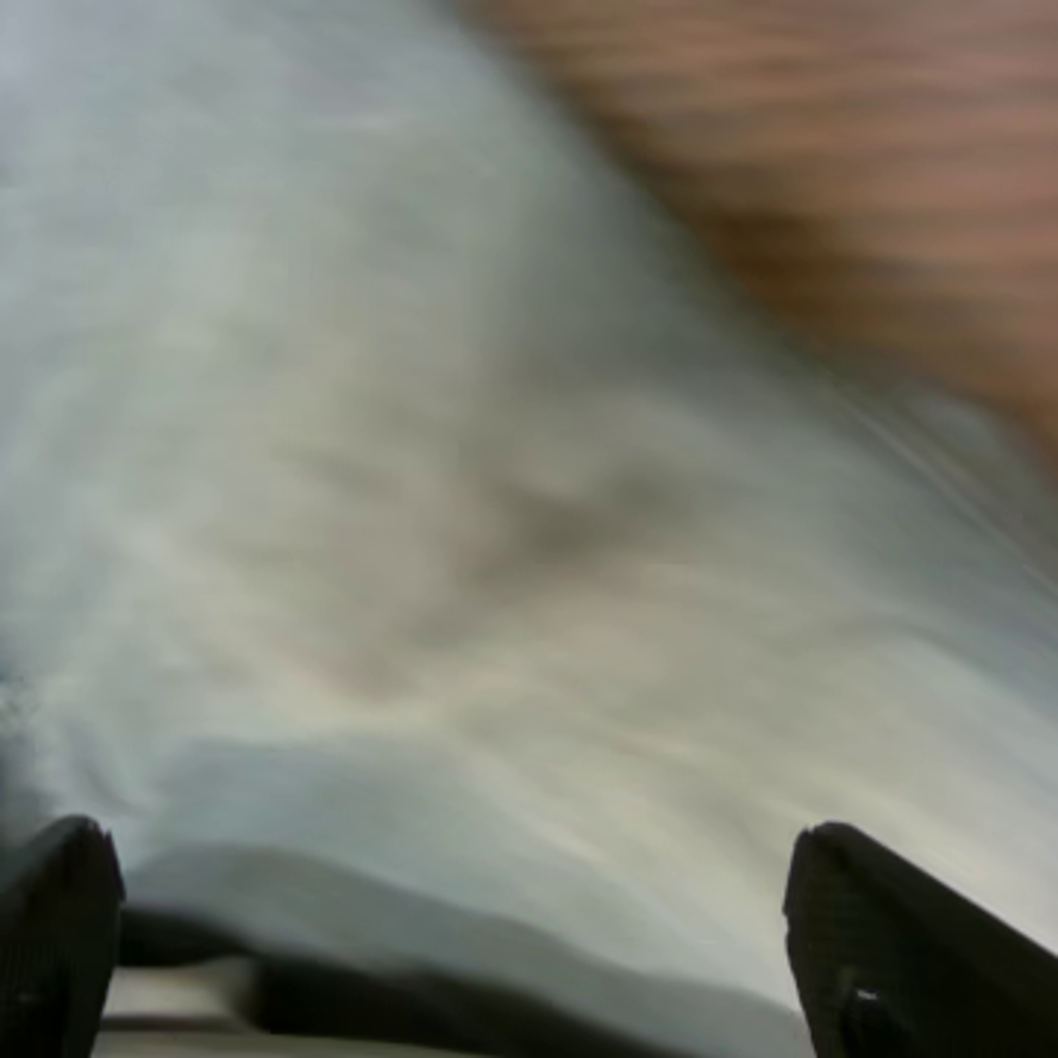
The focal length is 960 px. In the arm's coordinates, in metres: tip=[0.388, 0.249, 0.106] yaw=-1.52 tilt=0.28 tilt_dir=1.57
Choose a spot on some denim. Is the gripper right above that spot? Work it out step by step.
Denim: pixel (186, 459)
Going straight down, the gripper lands at: (603, 484)
Error right in the image ≈ -0.096 m
Error up in the image ≈ -0.005 m, after correcting for the viewing angle (in raw pixels, the point is above the landing spot)
Image right, in the arm's axes = (cos(yaw), sin(yaw)) = (cos(-1.52), sin(-1.52)) = (0.051, -0.999)
Image up, in the arm's axes = (-sin(yaw), cos(yaw)) = (0.999, 0.051)
Move = error right × image right + error up × image up = -0.096 × (0.051, -0.999) + (-0.005) × (0.999, 0.051) = (-0.010, 0.096) m
Target = tip + move = (0.388, 0.249) + (-0.010, 0.096) = (0.378, 0.345) m
Length of the move = √((-0.010)² + 0.096²) = 0.097 m
Lined up (within 0.02 m)? 0.097 ≥ 0.02, so no
